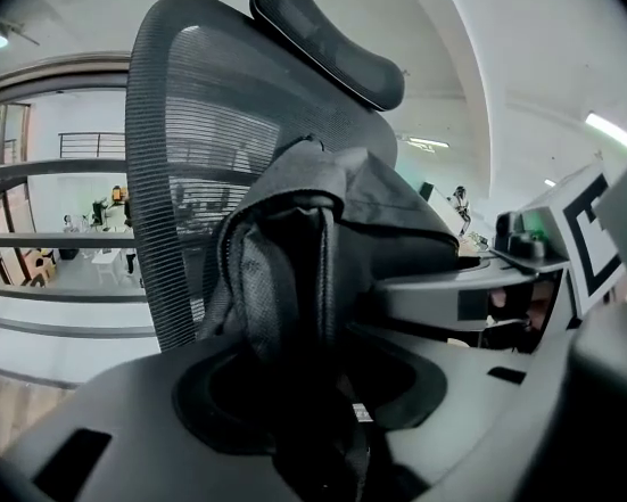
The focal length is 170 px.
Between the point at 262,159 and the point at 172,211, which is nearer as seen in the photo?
the point at 172,211

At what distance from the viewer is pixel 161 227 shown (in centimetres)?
11.9

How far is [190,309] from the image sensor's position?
14.8cm

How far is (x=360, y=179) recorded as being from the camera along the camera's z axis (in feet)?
0.49

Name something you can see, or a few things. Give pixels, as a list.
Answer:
- bag (288, 262)

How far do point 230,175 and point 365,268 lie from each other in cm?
16.1

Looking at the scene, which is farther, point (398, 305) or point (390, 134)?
point (390, 134)

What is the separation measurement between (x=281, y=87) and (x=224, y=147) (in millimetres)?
119

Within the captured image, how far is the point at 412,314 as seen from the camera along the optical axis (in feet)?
0.33

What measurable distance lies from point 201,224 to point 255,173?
0.267 feet

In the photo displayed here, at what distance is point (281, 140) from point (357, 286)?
0.633ft

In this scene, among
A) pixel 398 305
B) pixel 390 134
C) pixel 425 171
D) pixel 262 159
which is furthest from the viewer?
pixel 425 171

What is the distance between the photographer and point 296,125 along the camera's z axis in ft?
0.66

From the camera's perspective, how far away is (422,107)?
291.0cm

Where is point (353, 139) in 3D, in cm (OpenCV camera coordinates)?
(7.7, -21.1, 28.7)

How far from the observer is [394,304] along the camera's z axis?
0.11 meters

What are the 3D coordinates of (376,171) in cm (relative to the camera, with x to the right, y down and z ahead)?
(6.0, -7.6, 15.0)

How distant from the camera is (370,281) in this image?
14.9cm
